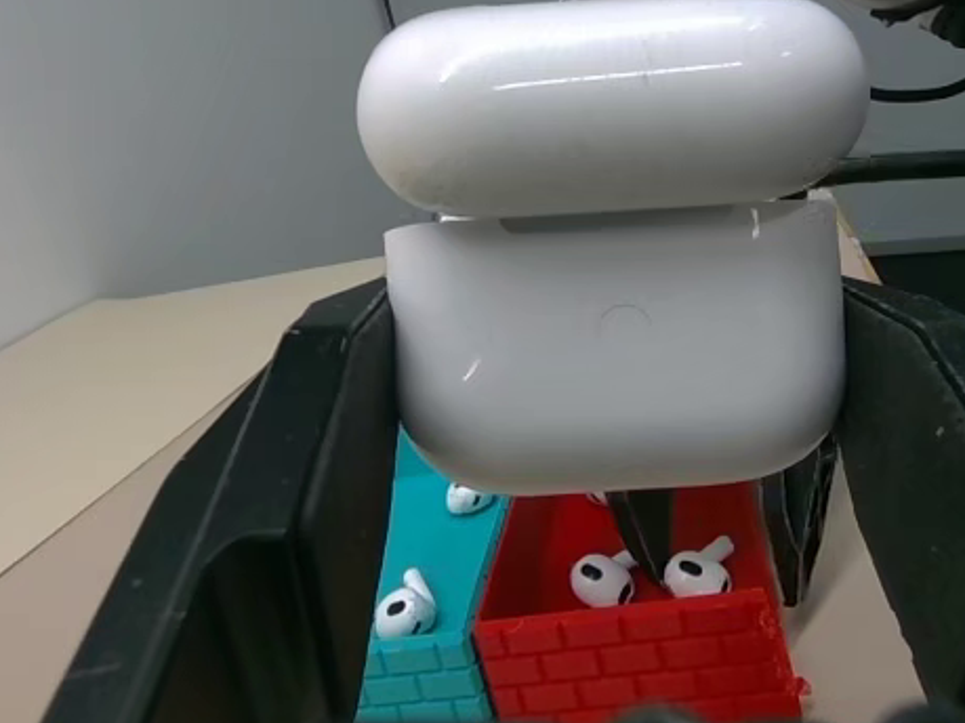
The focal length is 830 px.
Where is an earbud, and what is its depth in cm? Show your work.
Position in the image: (694, 574)
Edge pixels: (667, 566), (722, 566)
Apparent size = 722 - 667 = 55 px
Real size ≈ 1.5 cm
Depth = focal length · real size / apparent size = 830 · 1.5 / 55 = 22.6 cm
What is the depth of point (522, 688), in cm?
19.8
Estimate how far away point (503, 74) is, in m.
0.077
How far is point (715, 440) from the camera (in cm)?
8.6
